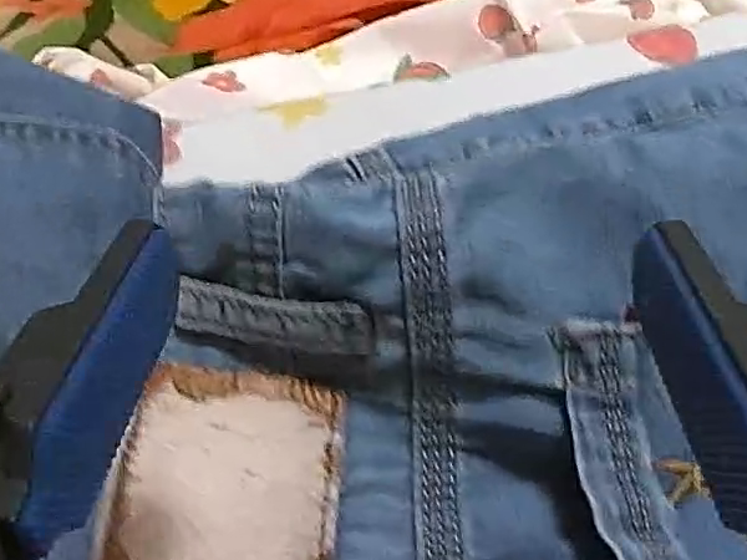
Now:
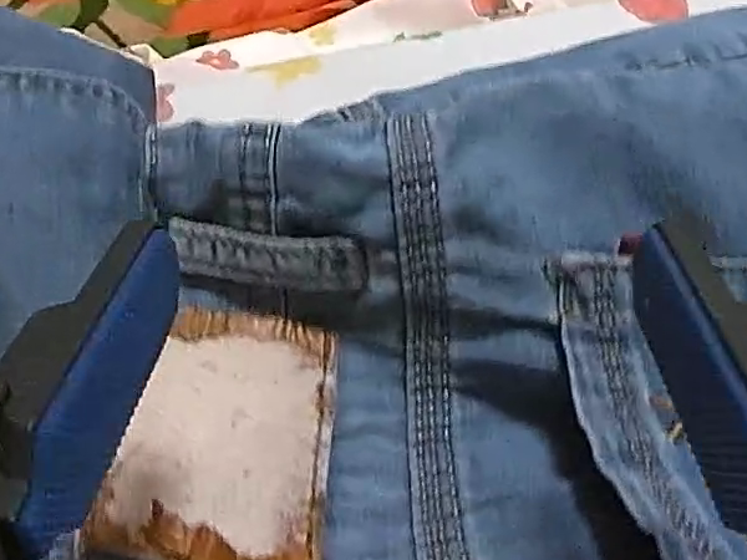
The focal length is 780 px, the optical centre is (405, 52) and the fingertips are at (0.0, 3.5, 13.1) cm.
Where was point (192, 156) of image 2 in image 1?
[200, 216]
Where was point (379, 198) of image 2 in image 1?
[387, 266]
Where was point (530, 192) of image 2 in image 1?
[540, 258]
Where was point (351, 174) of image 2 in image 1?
[361, 243]
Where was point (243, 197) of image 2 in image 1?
[251, 260]
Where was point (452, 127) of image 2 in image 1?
[461, 193]
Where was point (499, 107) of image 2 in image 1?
[510, 172]
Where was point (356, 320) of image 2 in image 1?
[364, 382]
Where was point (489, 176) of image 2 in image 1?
[499, 242]
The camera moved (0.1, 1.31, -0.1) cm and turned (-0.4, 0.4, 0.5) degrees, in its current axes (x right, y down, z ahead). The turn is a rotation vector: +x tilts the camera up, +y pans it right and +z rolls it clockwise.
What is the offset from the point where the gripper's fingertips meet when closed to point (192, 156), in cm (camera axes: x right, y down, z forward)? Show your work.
Same point in image 1: (200, 216)
Lens distortion: small
Without the rotation = (200, 216) rotated by (0.4, -0.4, -0.5) degrees = (196, 212)
Shift in y = 212 - 156 = 56 px
Pixels from centre = 212 - 52 = 160 px
Depth = (focal length * move down - pixels from centre * move ahead) / shift = (780 * 1.31 - 160 * (-0.1)) / 56 = (1021.8 - (-16)) / 56 = 1037.8 / 56 = 18.5 cm
Right of the camera: about -5.2 cm
Down from the camera: about 2.6 cm
From the fingertips = (right, down, depth) - fingertips = (-5.2, 2.6, 18.5) - (0.0, 3.5, 13.1) = (-5.2, -0.9, 5.4) cm
If I closed now, would that point be between the fingertips? no
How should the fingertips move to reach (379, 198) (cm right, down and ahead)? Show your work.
Same point in image 1: (387, 266)
Lens distortion: small
Without the rotation = (387, 266) rotated by (0.4, -0.4, -0.5) degrees = (383, 260)
Shift in y = 260 - 198 = 62 px
Pixels from centre = 260 - 52 = 208 px
Depth = (focal length * move down - pixels from centre * move ahead) / shift = (780 * 1.31 - 208 * (-0.1)) / 62 = (1021.8 - (-20.8)) / 62 = 1042.6 / 62 = 16.8 cm
Right of the camera = (x - centre x) * depth / focal length = (379 - 405) * 16.8 / 780 = -0.6 cm
Down from the camera = (y - centre y) * depth / focal length = (198 - 52) * 16.8 / 780 = 3.1 cm
From the fingertips = (right, down, depth) - fingertips = (-0.6, 3.1, 16.8) - (0.0, 3.5, 13.1) = (-0.6, -0.4, 3.7) cm
If I closed now, would that point be between the fingertips? no
